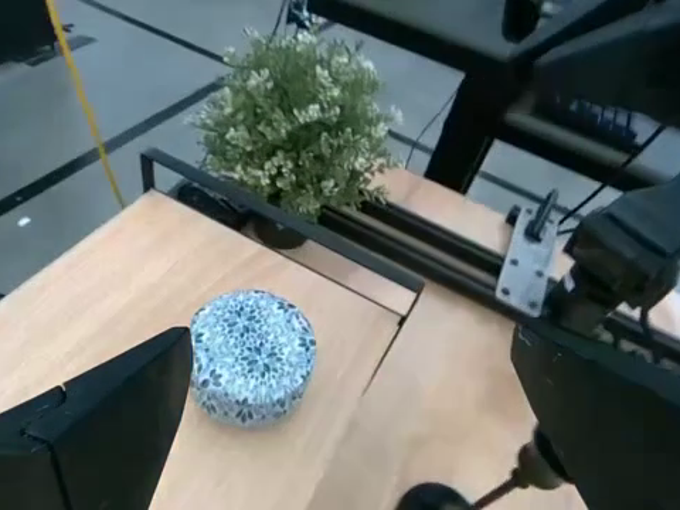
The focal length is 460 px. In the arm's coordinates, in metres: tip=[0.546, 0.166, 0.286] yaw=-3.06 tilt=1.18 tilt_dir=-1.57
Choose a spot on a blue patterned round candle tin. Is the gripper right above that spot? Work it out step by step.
Blue patterned round candle tin: at (252, 353)
Where the gripper would land: below the image
Offset right in the image ≈ -0.019 m
Offset up in the image ≈ 0.056 m
Image right, in the arm's axes = (cos(yaw), sin(yaw)) = (cos(-3.06), sin(-3.06)) = (-0.997, -0.082)
Image up, in the arm's axes = (-sin(yaw), cos(yaw)) = (0.082, -0.997)
Move = offset right × image right + offset up × image up = -0.019 × (-0.997, -0.082) + 0.056 × (0.082, -0.997) = (0.024, -0.054) m
Target = tip + move = (0.546, 0.166) + (0.024, -0.054) = (0.570, 0.112) m
Length of the move = √(0.024² + (-0.054)²) = 0.059 m
Lined up (within 0.02 m)? 0.059 ≥ 0.02, so no
